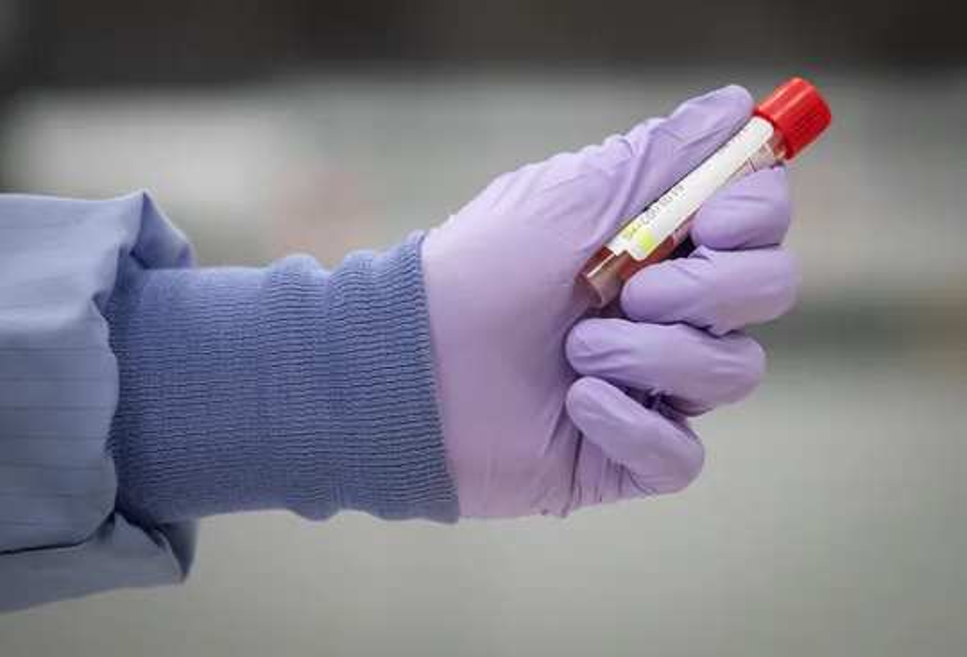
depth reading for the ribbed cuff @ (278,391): 41.6 centimeters
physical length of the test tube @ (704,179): 7.9 centimeters
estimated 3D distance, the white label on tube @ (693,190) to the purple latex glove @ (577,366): 5.4 centimeters
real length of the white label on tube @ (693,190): 5.2 centimeters
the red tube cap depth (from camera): 41.8 centimeters
